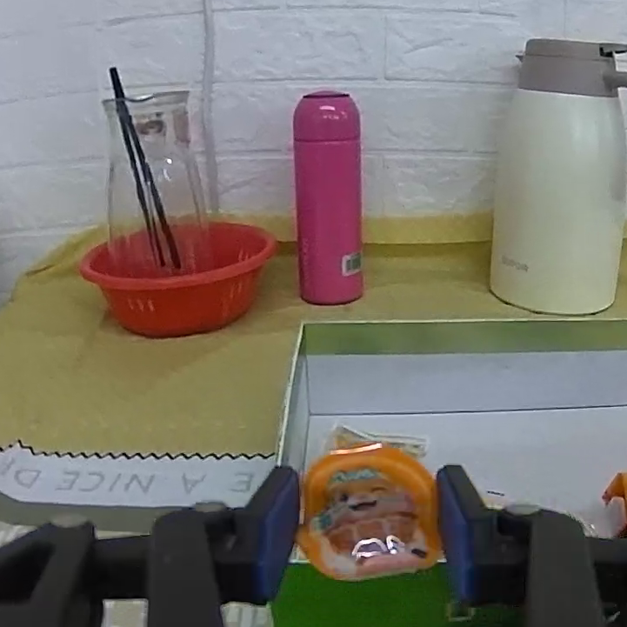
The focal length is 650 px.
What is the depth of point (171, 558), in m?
0.08
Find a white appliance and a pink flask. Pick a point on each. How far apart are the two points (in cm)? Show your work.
White appliance: at (563, 151), depth ≈ 55.9 cm
Pink flask: at (326, 116), depth ≈ 56.3 cm
Gap in the image plane ≈ 21.6 cm
Depth gap = 56.3 - 55.9 = 0.4 cm
Total distance = √(gap in the image plane² + depth gap²) = √(21.6² + 0.4²) = 21.6 cm
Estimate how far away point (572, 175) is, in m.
0.56
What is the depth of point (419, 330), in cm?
41.0
